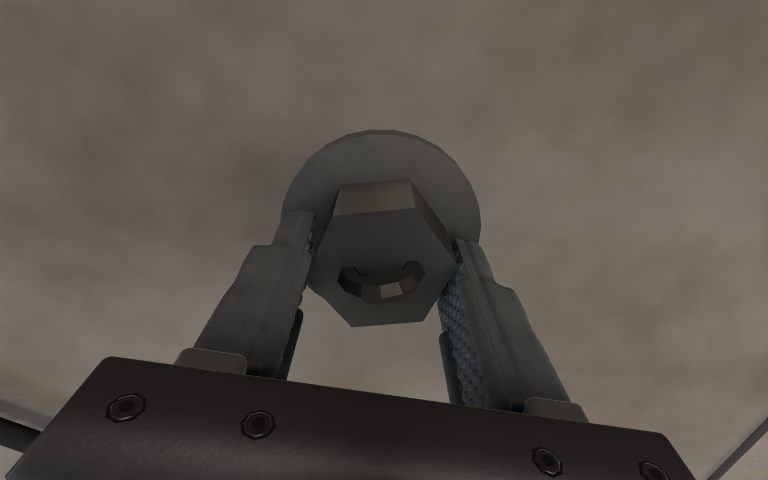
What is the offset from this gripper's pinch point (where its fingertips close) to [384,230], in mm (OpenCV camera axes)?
(2, -10, -24)

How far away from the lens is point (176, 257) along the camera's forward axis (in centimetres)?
32.0

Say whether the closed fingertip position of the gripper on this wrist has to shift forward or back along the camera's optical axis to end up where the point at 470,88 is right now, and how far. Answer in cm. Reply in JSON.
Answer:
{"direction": "forward", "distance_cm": 10.6}

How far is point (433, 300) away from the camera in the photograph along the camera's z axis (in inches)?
5.59

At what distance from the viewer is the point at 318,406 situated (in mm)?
61

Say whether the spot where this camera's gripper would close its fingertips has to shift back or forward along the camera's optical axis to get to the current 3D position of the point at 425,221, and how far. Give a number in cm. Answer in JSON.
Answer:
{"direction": "back", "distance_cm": 2.6}

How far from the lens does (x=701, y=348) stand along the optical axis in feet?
1.20

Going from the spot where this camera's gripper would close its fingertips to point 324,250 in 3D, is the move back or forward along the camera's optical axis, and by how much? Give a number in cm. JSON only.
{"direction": "back", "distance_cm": 2.1}

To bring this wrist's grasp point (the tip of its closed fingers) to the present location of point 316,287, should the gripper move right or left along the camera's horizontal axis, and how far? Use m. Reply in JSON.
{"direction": "left", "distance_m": 0.022}

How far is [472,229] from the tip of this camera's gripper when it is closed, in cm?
3.9

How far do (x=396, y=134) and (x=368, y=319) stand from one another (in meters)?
0.07

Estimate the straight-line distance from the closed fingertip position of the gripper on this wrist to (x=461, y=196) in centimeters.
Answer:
3.9

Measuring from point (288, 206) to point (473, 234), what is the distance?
0.242ft

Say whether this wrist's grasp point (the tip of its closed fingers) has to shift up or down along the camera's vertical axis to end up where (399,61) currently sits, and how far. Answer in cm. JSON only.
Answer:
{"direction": "up", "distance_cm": 11.8}

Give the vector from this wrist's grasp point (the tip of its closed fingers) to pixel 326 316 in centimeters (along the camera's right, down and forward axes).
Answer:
(-4.8, 6.0, 19.5)

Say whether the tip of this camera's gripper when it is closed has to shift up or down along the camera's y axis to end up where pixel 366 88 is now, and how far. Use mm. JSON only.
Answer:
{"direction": "up", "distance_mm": 104}

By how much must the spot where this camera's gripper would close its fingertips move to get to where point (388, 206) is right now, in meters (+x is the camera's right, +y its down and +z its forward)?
(0.003, -0.017, -0.025)

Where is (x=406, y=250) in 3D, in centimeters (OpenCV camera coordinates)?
(0.7, 0.3, 13.2)

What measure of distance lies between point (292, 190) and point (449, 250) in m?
0.06

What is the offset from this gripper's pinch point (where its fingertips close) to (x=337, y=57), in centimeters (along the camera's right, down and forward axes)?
(-2.7, -12.0, 9.8)
